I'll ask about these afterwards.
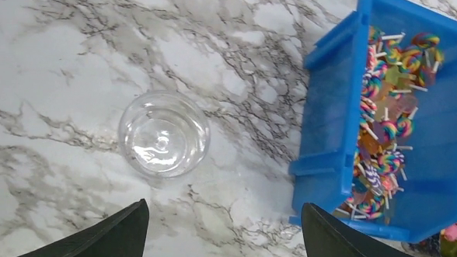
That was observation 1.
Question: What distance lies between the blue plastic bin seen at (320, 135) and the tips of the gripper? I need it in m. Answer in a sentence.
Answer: I estimate 0.204 m.

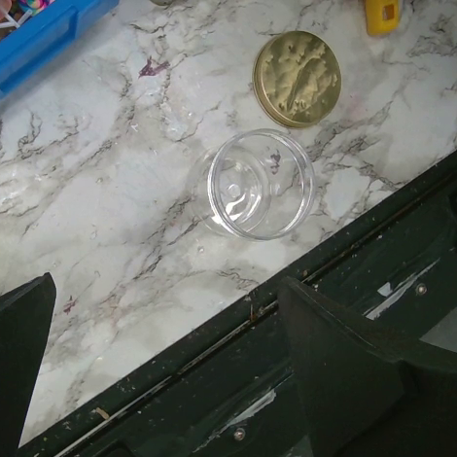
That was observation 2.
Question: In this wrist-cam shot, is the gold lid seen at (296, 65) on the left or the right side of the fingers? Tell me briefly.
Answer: Right, judging by the image.

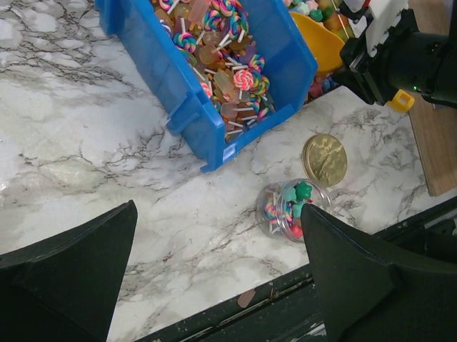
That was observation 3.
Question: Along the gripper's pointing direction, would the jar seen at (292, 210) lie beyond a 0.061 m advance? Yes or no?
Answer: Yes.

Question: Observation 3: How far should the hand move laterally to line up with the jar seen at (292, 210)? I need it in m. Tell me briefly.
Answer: Maybe 0.086 m to the right.

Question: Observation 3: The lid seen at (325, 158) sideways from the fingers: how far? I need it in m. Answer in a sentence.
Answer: It's 0.154 m to the right.

